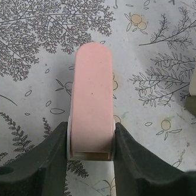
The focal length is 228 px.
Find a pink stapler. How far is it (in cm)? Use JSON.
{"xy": [91, 90], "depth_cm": 13.4}
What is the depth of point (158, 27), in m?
0.200
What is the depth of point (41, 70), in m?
0.165
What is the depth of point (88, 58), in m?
0.144
